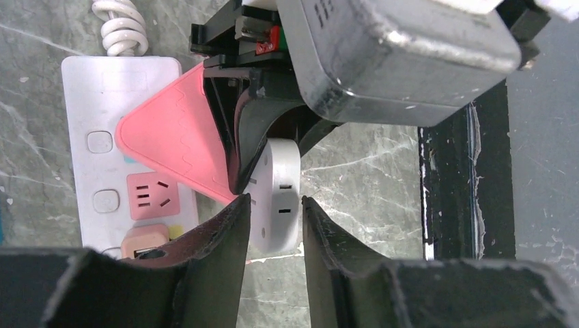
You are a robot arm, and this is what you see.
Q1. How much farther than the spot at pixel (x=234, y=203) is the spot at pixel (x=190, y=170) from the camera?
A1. 2.9 inches

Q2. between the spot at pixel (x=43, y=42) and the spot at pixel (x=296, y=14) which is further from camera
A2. the spot at pixel (x=43, y=42)

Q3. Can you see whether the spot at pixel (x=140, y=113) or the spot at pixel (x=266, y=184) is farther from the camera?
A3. the spot at pixel (x=140, y=113)

